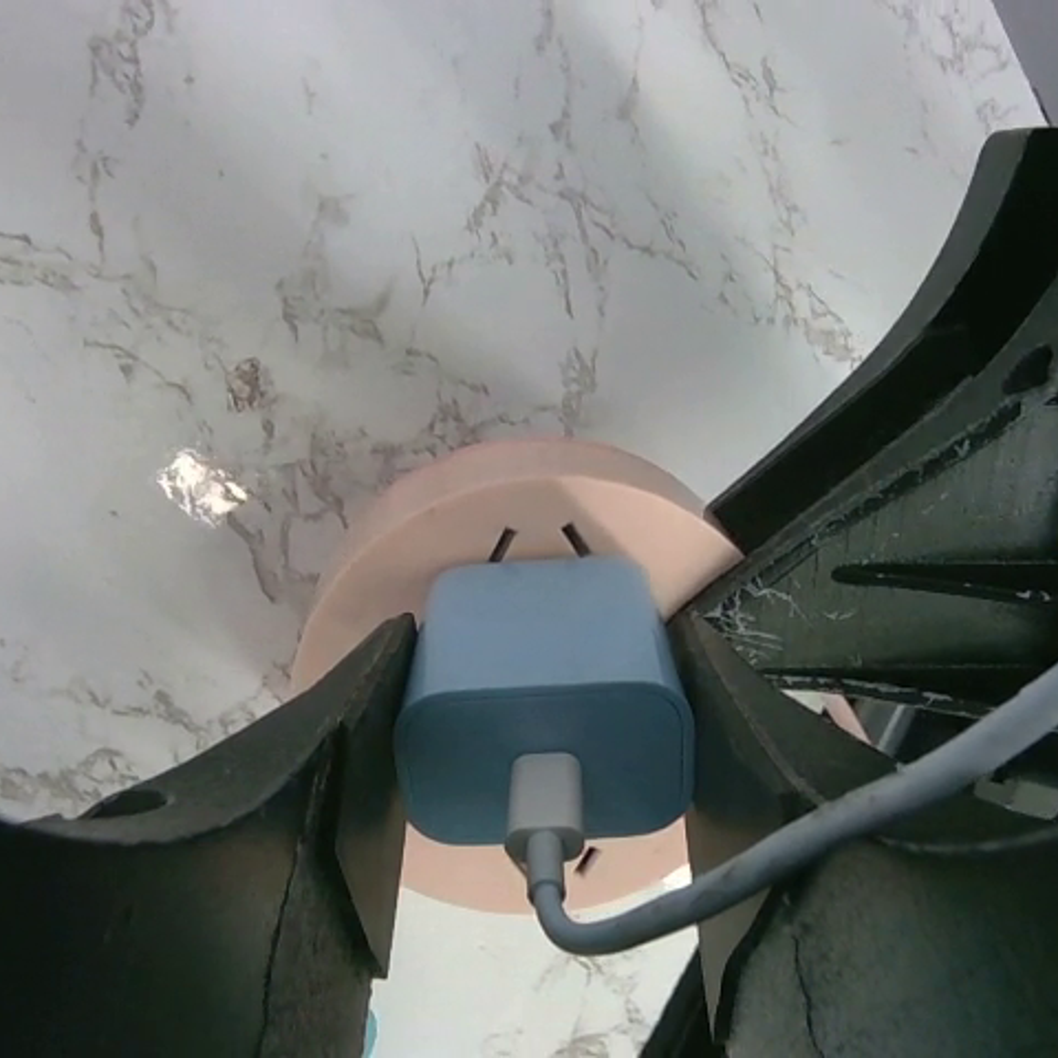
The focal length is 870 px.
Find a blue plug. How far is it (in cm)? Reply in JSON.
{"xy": [545, 695], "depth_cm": 11.7}
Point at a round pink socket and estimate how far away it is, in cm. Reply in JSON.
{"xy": [499, 499], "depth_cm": 15.4}
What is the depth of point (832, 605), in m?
0.158
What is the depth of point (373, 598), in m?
0.157
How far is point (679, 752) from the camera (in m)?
0.121
